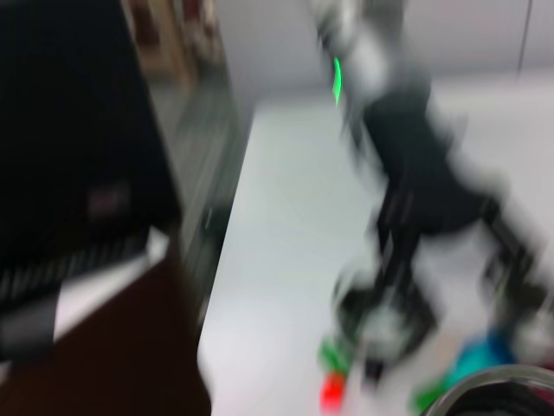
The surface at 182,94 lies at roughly 247 cm from the camera.
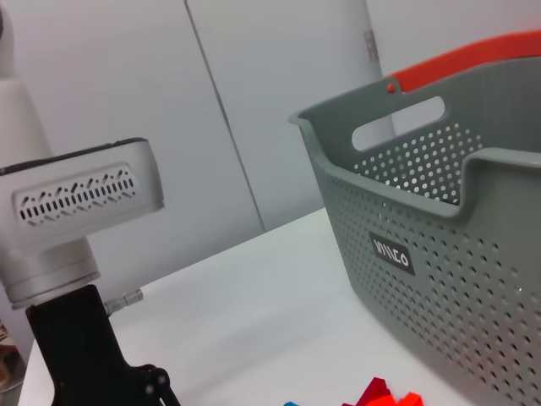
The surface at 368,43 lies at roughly 77 cm from the camera.
